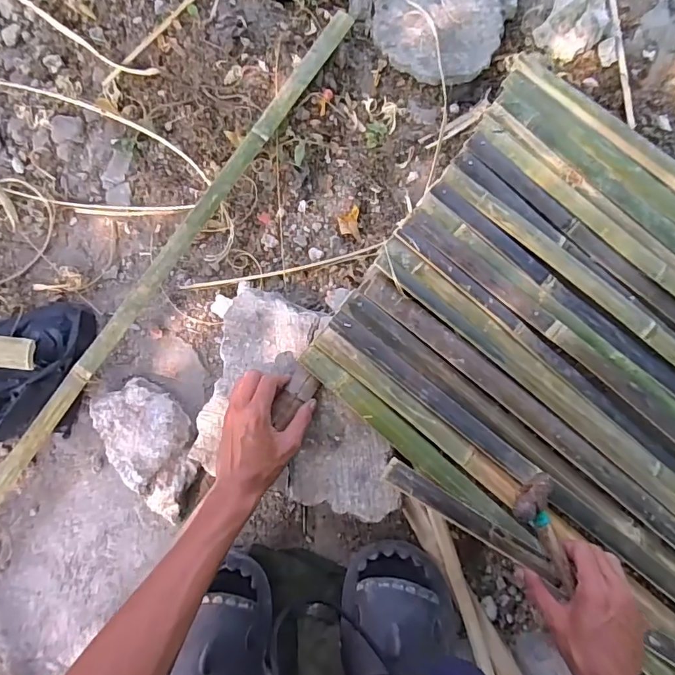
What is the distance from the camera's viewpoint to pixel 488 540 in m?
0.56

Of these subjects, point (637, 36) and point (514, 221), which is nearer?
point (514, 221)

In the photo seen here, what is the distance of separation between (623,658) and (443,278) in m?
0.43

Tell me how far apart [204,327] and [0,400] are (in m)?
0.27

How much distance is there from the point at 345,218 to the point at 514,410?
13.75 inches

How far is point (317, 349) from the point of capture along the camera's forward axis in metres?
0.59

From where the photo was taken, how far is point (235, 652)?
552 mm

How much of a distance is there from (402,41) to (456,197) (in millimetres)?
270

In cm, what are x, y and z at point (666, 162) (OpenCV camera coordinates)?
(45.8, -24.4, 67.2)

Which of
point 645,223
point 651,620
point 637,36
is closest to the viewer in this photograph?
point 651,620

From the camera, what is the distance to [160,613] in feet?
1.32

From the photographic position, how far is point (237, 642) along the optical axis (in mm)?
555

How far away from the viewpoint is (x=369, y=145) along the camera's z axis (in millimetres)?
698

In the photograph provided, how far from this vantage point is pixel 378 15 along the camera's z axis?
719 mm

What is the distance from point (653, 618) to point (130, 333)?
2.485ft

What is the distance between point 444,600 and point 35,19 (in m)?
0.99

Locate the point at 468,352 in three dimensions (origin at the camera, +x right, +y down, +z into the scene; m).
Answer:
(0.163, 0.019, 0.600)

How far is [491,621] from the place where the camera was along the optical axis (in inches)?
23.97

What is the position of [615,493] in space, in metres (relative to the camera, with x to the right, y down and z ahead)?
(0.335, 0.189, 0.584)

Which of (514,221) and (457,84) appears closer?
(514,221)

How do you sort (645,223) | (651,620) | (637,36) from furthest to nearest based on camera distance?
1. (637,36)
2. (645,223)
3. (651,620)

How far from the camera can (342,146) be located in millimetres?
703
